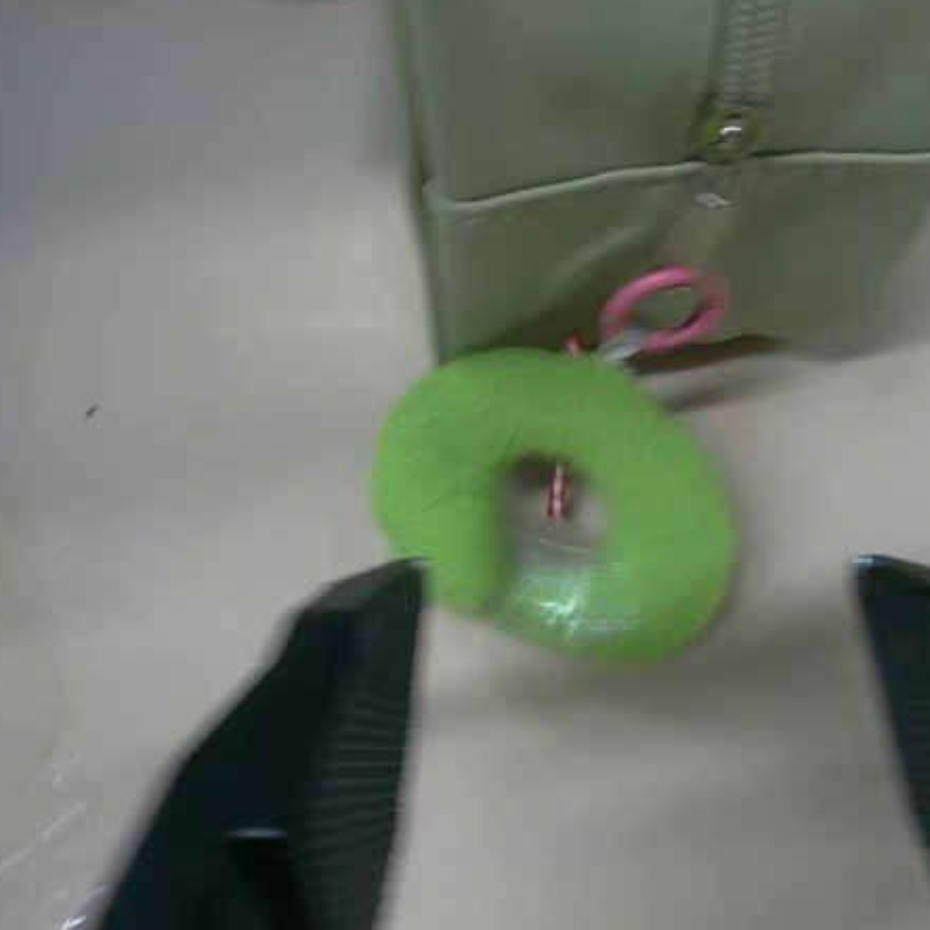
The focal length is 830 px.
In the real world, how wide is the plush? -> Around 7.4 centimeters, I'd say.
